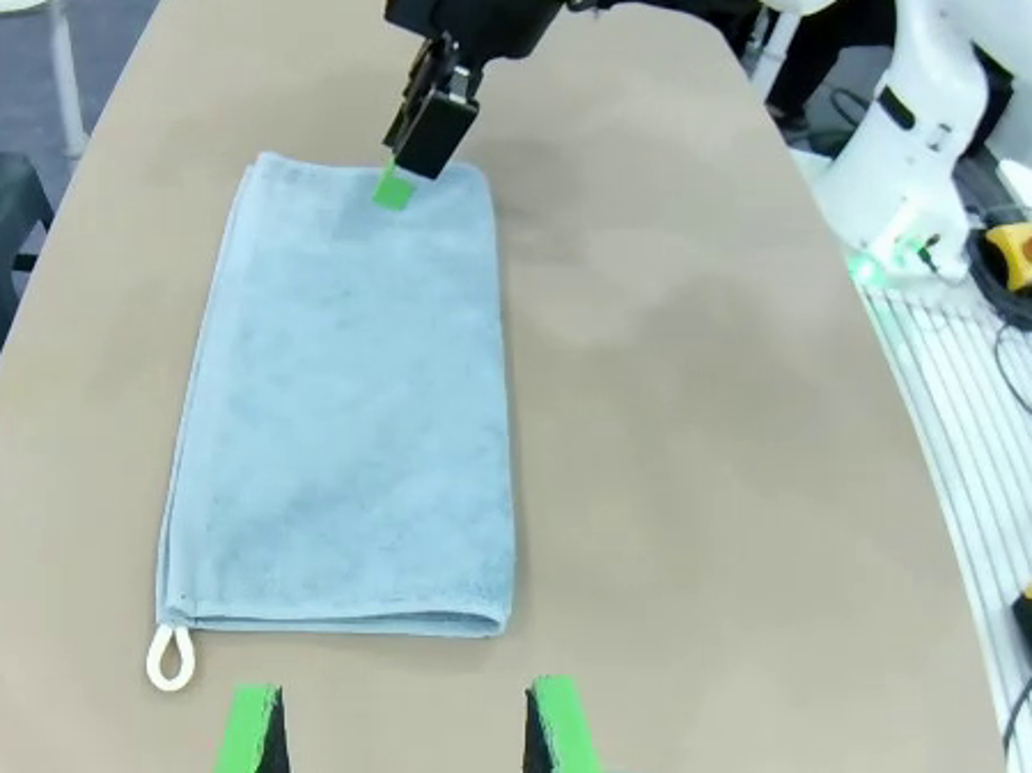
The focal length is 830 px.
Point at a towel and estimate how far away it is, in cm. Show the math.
Position in the image: (340, 489)
Edges: (182, 418), (507, 438)
Apparent size = √((507 − 182)² + (438 − 418)²) = 326 px
Actual size ≈ 17.8 cm
Distance = focal length × actual size / apparent size = 830 × 17.8 / 326 = 45.3 cm
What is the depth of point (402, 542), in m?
0.416
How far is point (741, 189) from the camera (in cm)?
62.1
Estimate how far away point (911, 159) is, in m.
0.710
